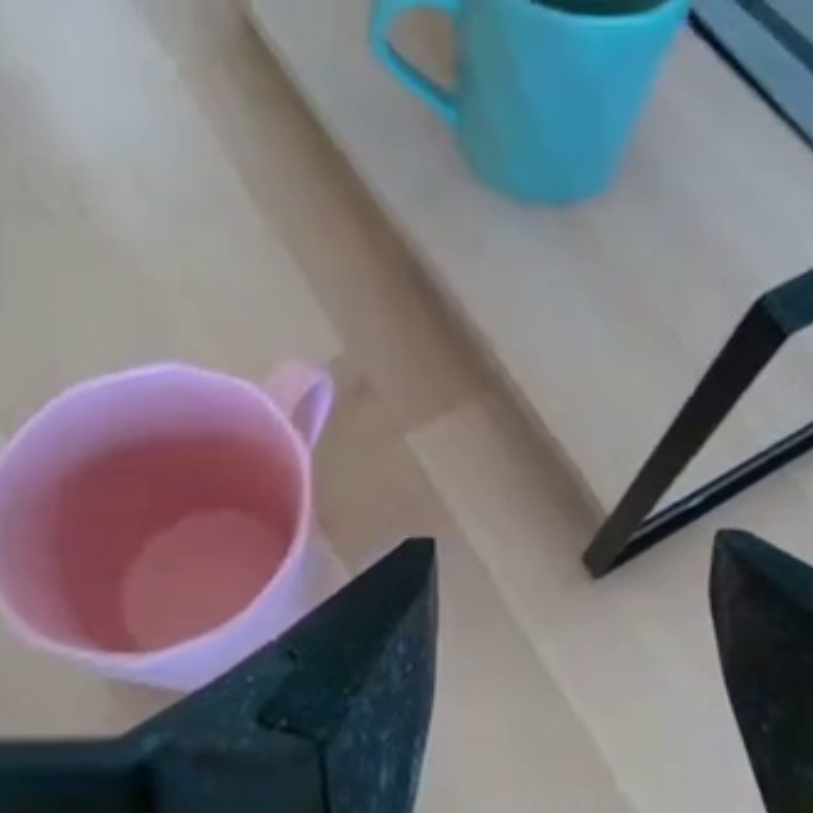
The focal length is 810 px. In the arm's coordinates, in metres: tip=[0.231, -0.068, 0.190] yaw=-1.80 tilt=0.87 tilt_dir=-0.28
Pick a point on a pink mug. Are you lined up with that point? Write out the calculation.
Pink mug: pixel (152, 568)
Spot straight below the gripper: (494, 779)
Error right in the picture ≈ -0.132 m
Error up in the picture ≈ 0.071 m
Picture right, in the arm's axes = (cos(yaw), sin(yaw)) = (cos(-1.80), sin(-1.80)) = (-0.227, -0.974)
Picture up, in the arm's axes = (-sin(yaw), cos(yaw)) = (0.974, -0.227)
Move = error right * picture right + error up * picture up = -0.132 * (-0.227, -0.974) + 0.071 * (0.974, -0.227) = (0.099, 0.112) m
Goal = tip + move = (0.231, -0.068) + (0.099, 0.112) = (0.330, 0.044) m
Length of the move = sqrt(0.099^2 + 0.112^2) = 0.149 m
Lined up (within 0.02 m)? 0.149 >= 0.02, so no
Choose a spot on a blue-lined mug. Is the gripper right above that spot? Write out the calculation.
Blue-lined mug: pixel (558, 58)
Spot straight below the gripper: (494, 779)
Error right in the picture ≈ 0.014 m
Error up in the picture ≈ 0.225 m
Picture right, in the arm's axes = (cos(yaw), sin(yaw)) = (cos(-1.80), sin(-1.80)) = (-0.227, -0.974)
Picture up, in the arm's axes = (-sin(yaw), cos(yaw)) = (0.974, -0.227)
Move = error right * picture right + error up * picture up = 0.014 * (-0.227, -0.974) + 0.225 * (0.974, -0.227) = (0.216, -0.065) m
Goal = tip + move = (0.231, -0.068) + (0.216, -0.065) = (0.447, -0.133) m
Length of the move = sqrt(0.216^2 + (-0.065)^2) = 0.226 m
Lined up (within 0.02 m)? 0.226 >= 0.02, so no
